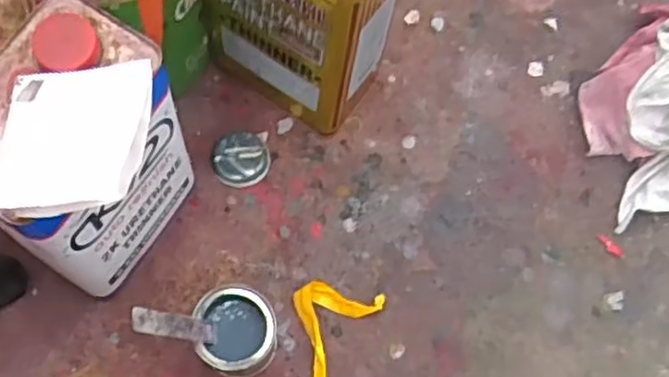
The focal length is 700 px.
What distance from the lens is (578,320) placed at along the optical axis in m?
0.731

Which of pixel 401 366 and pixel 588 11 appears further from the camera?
pixel 588 11

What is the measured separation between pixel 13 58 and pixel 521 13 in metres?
0.594

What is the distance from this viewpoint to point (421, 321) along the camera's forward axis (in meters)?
0.714

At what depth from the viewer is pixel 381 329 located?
2.326ft

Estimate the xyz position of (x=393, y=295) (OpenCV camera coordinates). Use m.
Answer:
(0.060, 0.114, 0.723)

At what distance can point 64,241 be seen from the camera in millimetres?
527

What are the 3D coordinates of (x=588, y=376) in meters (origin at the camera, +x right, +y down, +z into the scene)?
(0.255, 0.193, 0.708)

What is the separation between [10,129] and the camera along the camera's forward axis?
47.3 cm

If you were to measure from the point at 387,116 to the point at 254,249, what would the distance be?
8.46 inches

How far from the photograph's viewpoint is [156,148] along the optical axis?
0.589m

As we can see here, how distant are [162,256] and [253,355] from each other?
177mm

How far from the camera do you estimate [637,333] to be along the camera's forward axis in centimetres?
72.9

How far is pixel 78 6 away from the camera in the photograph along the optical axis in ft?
1.736

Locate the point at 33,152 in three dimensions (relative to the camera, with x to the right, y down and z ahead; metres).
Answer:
(-0.206, -0.023, 0.471)

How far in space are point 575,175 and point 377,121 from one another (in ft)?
0.738

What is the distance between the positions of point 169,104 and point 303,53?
0.149m

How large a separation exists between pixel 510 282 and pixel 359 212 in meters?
0.175

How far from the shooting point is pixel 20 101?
0.481m
